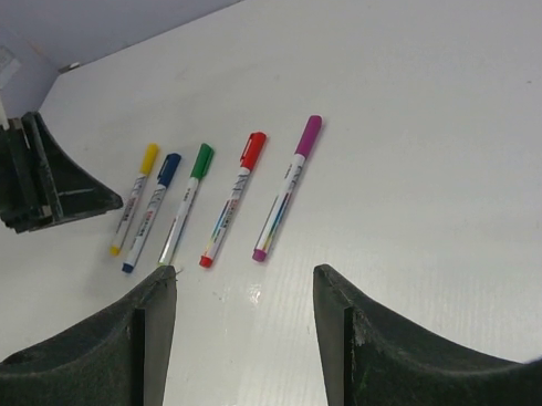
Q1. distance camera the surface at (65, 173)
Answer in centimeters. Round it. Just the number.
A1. 40

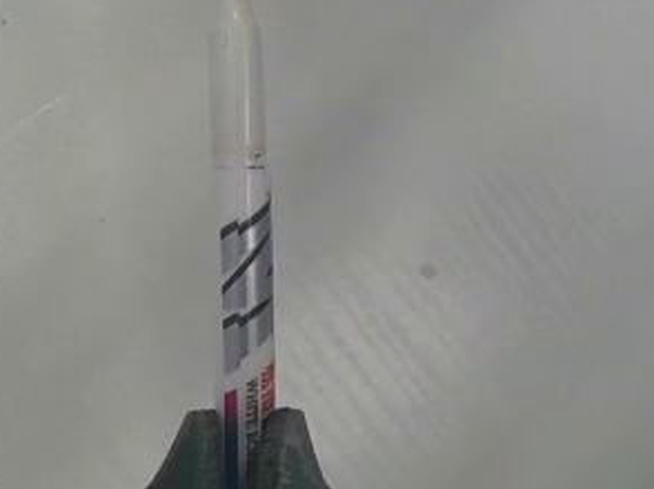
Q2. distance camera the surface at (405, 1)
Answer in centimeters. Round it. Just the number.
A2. 22

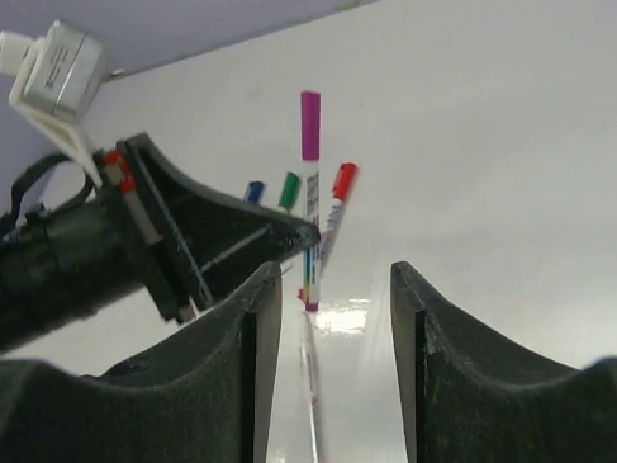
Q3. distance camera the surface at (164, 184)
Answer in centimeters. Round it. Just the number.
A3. 26

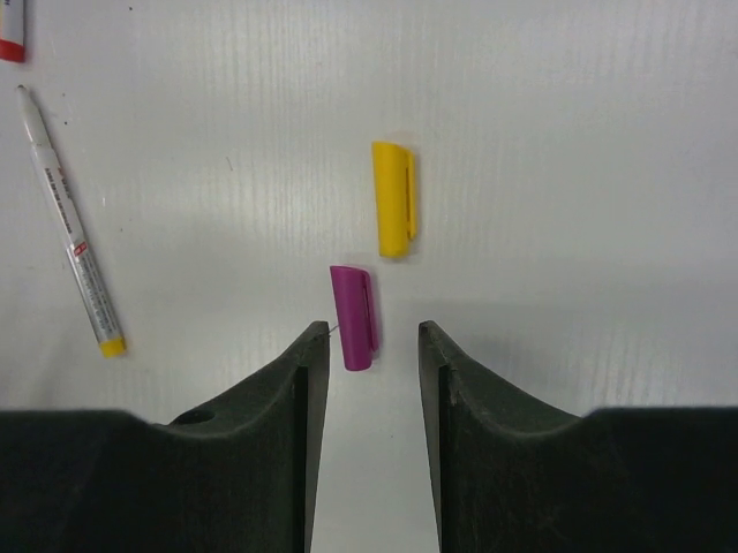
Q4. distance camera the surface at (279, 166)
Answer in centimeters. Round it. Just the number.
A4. 18

